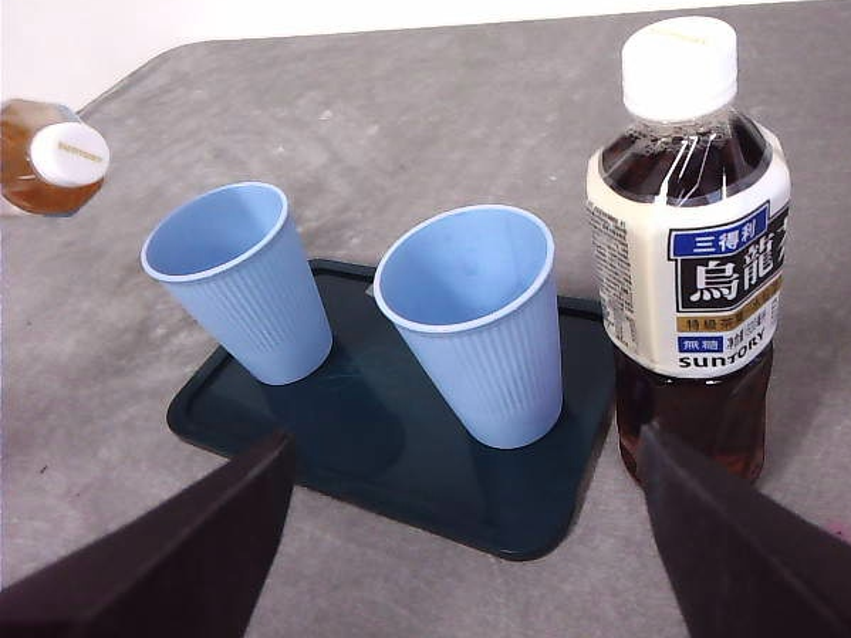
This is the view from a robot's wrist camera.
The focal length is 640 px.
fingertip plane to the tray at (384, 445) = 19.4 cm
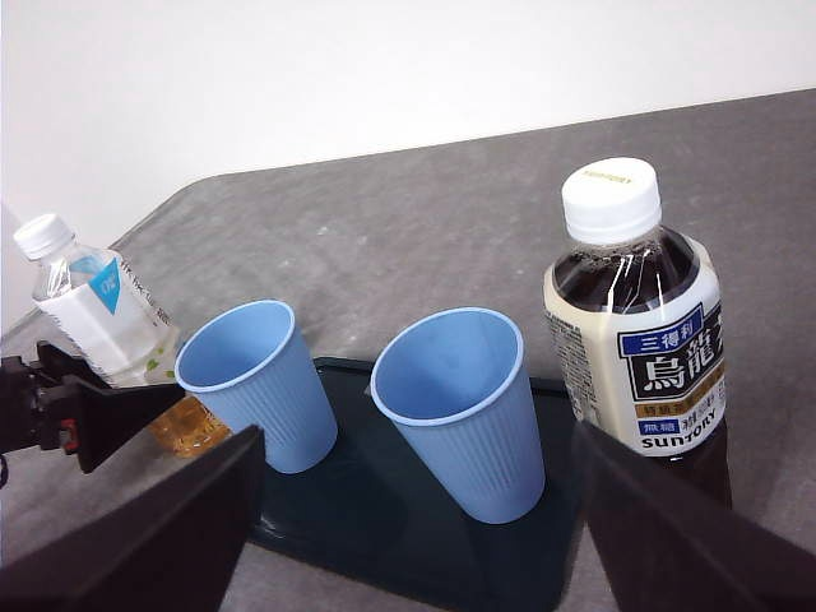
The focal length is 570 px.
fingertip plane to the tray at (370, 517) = 18.6 cm
